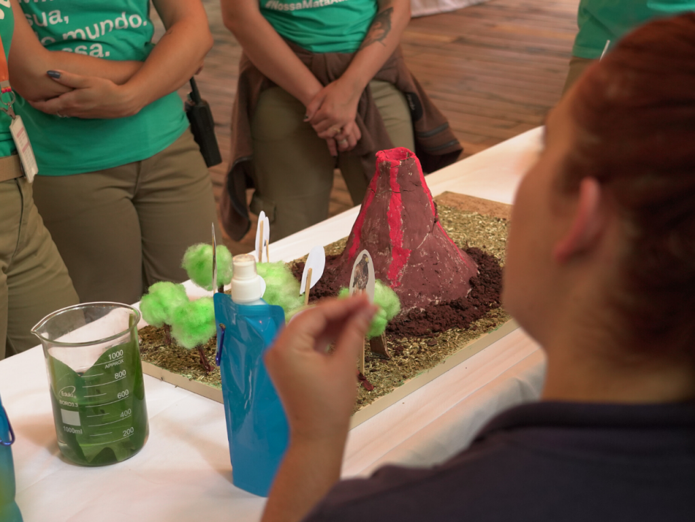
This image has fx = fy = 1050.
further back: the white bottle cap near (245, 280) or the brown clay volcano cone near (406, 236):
The brown clay volcano cone.
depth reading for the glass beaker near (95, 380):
1.0 m.
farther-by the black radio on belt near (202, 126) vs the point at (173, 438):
0.6 m.
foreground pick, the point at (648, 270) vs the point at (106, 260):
The point at (648, 270).
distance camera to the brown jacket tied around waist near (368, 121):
1.8 m.
